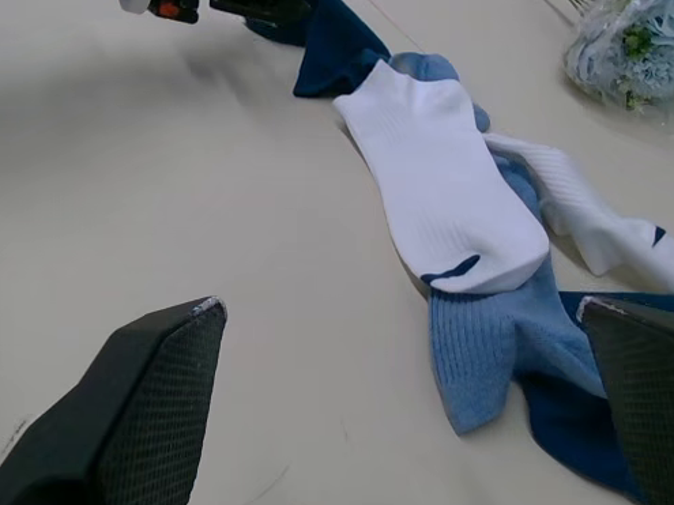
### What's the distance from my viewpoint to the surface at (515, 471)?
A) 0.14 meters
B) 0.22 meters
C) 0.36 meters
B)

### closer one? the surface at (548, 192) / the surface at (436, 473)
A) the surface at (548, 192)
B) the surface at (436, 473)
B)

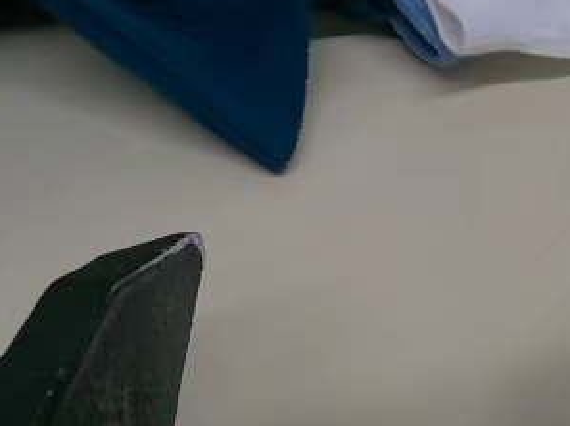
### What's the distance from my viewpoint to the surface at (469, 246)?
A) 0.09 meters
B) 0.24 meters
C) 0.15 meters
C)

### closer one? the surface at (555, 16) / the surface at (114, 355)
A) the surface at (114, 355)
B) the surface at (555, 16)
A)

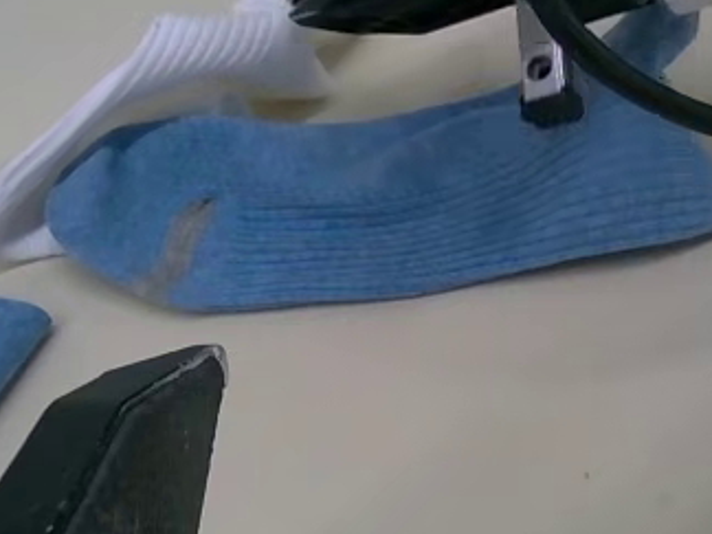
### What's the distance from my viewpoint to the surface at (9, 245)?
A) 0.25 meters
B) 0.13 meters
A)

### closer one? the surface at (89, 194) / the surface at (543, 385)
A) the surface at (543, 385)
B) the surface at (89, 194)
A)

